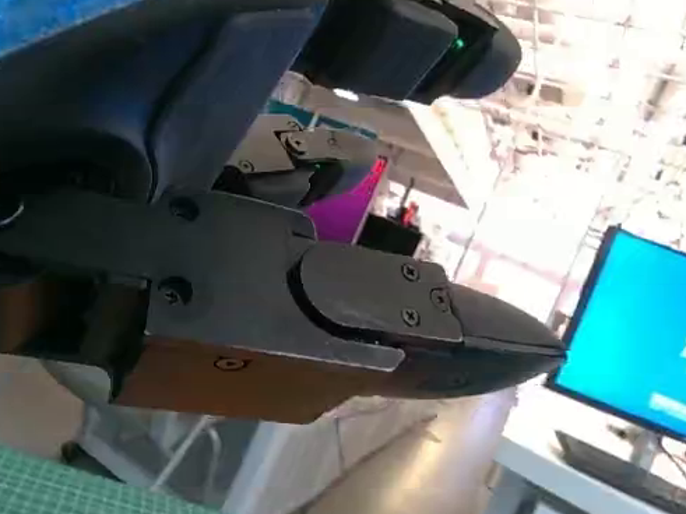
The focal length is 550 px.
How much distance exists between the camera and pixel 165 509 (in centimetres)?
40.5

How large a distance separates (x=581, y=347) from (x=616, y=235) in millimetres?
231

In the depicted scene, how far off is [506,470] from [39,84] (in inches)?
43.07

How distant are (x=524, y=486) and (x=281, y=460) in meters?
0.760

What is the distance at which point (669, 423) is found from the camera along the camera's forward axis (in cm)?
106.9

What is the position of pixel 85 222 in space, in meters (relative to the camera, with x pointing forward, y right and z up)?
(0.063, -0.031, 0.004)

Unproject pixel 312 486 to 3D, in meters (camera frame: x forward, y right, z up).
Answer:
(1.899, -0.108, -0.791)

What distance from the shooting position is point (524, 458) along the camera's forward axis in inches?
38.21

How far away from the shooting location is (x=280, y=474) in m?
1.564

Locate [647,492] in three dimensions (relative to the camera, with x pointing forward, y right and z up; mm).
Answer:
(954, 504, -391)

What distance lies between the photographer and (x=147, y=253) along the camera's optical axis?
0.067 meters

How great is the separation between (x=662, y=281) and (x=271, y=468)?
3.429 feet

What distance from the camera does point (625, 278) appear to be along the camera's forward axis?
1103 mm

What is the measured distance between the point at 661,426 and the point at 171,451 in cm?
100.3

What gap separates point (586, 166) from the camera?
4.362 metres

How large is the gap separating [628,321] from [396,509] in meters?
1.455

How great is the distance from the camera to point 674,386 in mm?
1075

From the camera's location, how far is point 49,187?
0.062 meters
